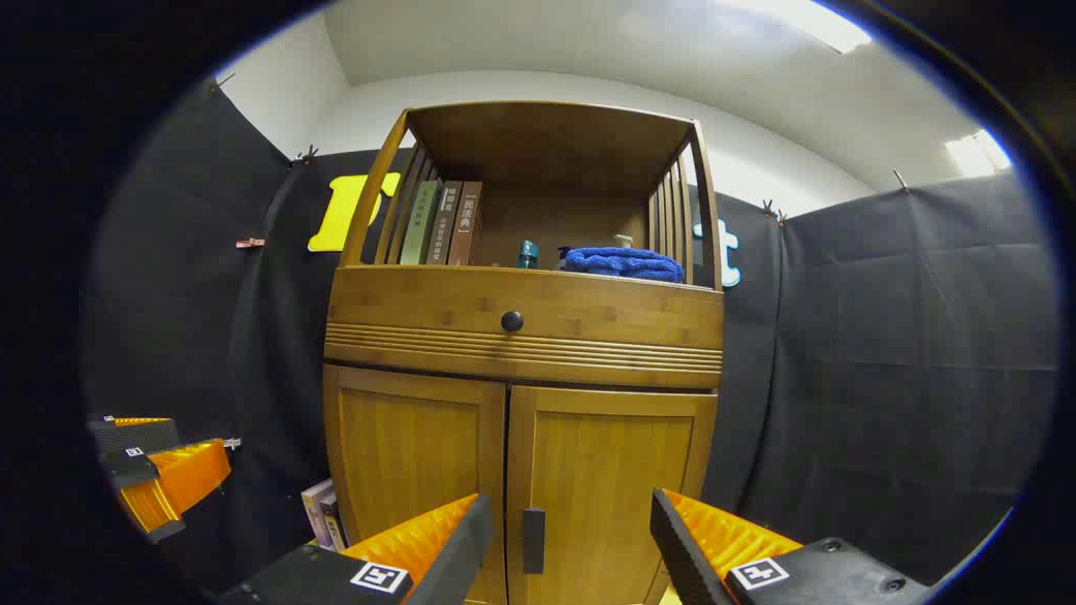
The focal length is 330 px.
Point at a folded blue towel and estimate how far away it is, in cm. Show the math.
Location: (625, 262)
Edge pixels: (561, 256), (683, 268)
Size in the image = √((683 − 561)² + (268 − 256)²) = 123 px
True size ≈ 19.3 cm
Distance from the camera = focal length × true size ÷ size in the image = 330 × 19.3 ÷ 123 = 51.8 cm
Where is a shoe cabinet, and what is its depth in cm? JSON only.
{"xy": [524, 339], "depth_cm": 39.3}
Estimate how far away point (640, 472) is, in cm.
40.0
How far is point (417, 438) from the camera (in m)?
0.380
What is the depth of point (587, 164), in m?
0.684
